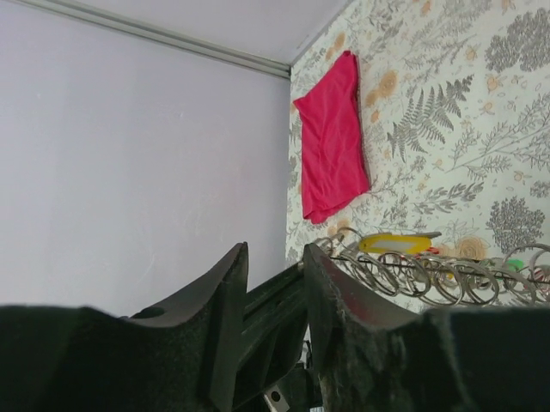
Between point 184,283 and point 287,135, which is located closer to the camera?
point 184,283

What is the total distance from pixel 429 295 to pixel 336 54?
534mm

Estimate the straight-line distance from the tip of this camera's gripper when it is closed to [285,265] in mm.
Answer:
708

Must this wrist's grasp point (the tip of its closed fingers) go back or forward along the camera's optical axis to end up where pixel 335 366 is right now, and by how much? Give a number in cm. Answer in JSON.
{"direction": "back", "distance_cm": 7.4}

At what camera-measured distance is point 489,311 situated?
3.4 cm

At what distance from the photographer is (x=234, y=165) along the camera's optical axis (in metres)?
0.900

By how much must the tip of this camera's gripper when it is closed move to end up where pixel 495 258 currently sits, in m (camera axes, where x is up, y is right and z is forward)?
(-0.036, 0.241, 0.219)

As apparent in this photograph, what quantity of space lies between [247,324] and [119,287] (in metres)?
0.696

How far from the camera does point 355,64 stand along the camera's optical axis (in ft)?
2.104

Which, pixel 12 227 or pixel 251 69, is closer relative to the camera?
pixel 12 227

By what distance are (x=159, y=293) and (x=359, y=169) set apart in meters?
0.538

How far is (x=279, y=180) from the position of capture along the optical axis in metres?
0.950

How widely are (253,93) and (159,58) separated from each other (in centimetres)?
25.8

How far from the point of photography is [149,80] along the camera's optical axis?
0.831 m

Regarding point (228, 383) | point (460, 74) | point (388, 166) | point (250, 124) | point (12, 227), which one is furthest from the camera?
point (250, 124)

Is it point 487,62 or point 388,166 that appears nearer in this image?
point 487,62

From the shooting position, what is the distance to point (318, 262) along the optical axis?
119 mm

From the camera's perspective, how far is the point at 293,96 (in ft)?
2.953

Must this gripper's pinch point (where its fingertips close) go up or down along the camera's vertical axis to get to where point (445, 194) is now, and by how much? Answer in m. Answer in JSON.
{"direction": "up", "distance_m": 0.039}

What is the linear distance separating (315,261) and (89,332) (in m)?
0.093

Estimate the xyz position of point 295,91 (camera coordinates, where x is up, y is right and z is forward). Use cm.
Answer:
(31.5, 4.6, 89.2)

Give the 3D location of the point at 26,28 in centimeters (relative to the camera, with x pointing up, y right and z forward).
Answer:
(39.9, -55.4, 73.3)

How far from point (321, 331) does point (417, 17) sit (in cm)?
57.3

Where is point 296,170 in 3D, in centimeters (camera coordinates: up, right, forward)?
(9.9, 4.5, 84.4)

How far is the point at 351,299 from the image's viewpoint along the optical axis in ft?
0.283

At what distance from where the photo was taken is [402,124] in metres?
0.523

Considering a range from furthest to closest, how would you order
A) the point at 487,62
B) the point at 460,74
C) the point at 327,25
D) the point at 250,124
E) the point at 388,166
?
the point at 250,124 → the point at 327,25 → the point at 388,166 → the point at 460,74 → the point at 487,62
